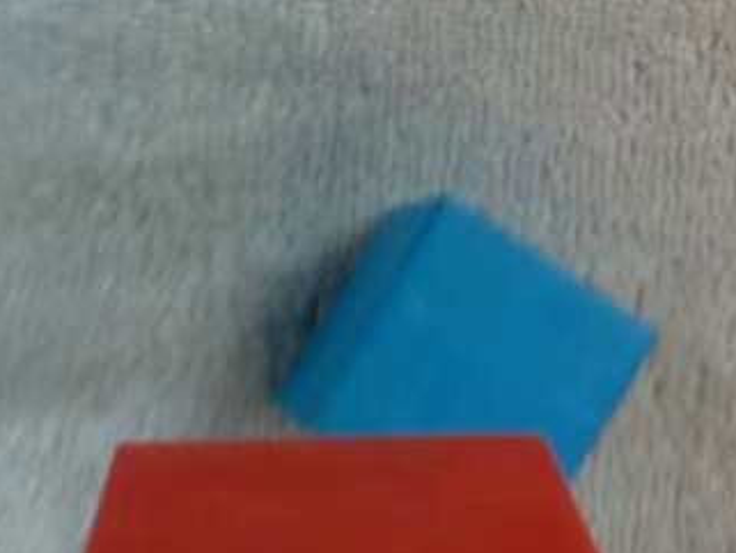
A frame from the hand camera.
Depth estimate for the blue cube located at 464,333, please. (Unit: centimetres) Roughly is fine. 21
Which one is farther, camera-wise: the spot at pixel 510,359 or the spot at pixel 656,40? spot at pixel 656,40
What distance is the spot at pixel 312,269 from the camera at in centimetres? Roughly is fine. 24
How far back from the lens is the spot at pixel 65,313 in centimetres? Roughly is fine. 23
